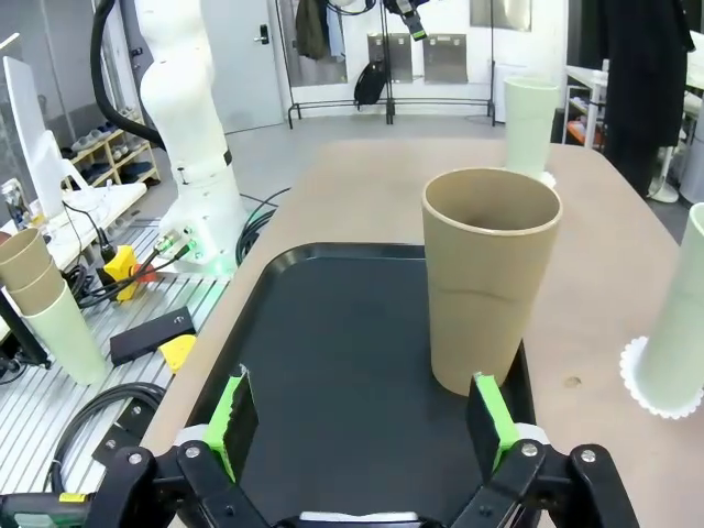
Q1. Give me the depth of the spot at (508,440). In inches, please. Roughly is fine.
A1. 4 inches

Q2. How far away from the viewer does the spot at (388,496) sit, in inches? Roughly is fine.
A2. 9 inches

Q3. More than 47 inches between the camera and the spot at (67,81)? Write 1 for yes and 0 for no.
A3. 1

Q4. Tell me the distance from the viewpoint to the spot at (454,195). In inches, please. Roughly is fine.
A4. 10 inches

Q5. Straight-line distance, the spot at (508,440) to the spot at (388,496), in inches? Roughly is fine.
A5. 7 inches

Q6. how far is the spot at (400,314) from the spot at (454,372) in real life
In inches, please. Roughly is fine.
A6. 4 inches

